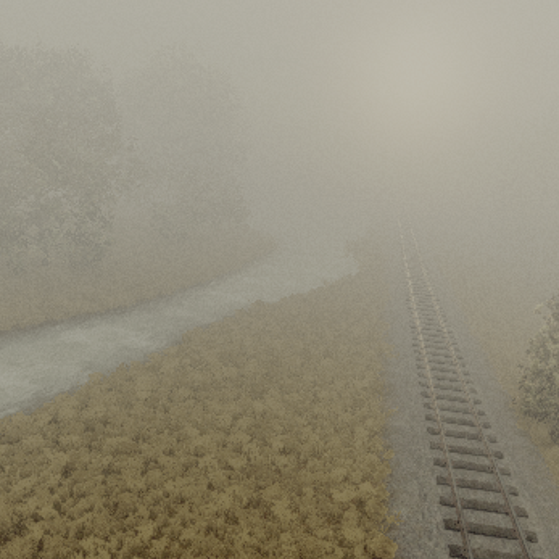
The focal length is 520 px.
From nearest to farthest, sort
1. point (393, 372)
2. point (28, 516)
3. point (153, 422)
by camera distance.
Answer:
point (28, 516)
point (153, 422)
point (393, 372)

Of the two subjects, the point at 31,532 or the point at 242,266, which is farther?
the point at 242,266

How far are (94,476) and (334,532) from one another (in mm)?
7427

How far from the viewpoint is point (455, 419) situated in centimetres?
1962

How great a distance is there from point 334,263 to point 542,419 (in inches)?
1243

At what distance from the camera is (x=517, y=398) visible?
20849mm

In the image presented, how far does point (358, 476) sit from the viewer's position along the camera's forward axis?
16658 millimetres

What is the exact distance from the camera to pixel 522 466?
56.3ft

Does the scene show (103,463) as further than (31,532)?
Yes

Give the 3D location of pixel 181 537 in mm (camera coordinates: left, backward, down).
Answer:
(2462, -13900, 6669)

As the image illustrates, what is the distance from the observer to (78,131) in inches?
1342

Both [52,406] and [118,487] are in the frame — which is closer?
[118,487]

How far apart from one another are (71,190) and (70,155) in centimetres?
251

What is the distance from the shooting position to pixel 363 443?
18.9 metres

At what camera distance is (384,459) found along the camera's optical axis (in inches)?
691

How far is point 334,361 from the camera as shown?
25.8m

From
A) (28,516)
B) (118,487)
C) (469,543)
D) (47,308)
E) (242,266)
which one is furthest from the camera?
(242,266)

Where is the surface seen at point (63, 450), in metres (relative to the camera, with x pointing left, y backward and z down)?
(6.92, -17.79, 5.55)
